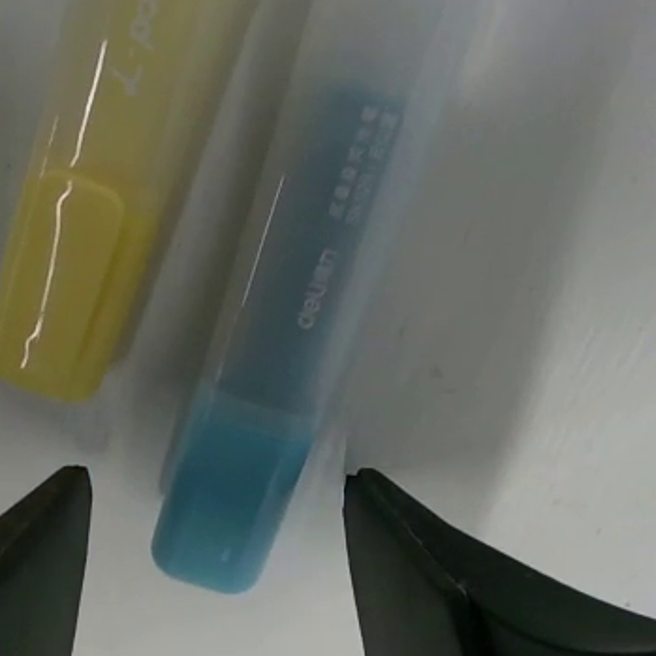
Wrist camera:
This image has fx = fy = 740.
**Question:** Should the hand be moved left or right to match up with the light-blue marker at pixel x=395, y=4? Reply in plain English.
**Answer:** Relative to the end effector, the light-blue marker falls on the right.

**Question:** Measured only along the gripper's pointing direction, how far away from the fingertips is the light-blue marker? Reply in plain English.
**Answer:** Depth-wise, along the approach, the light-blue marker lies in front of the fingers by 1.2in.

